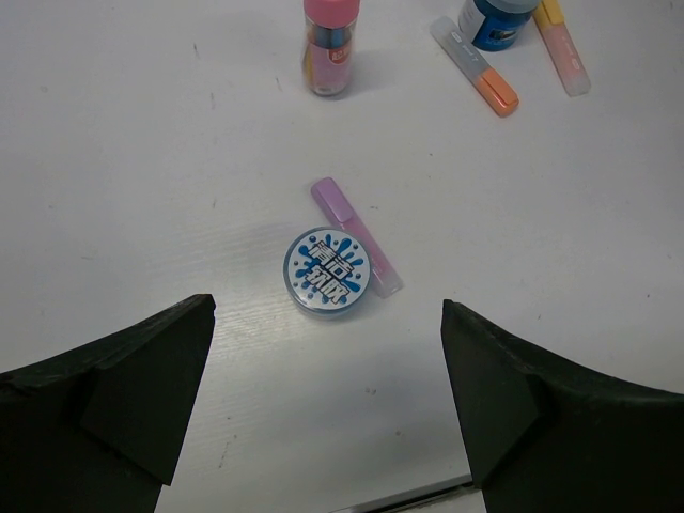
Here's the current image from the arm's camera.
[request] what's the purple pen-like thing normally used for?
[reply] highlighting or marking text
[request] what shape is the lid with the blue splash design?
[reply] round, a flat disc
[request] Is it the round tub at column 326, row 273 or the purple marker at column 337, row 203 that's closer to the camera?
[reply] The round tub.
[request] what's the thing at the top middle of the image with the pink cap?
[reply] a small clear bottle or jar
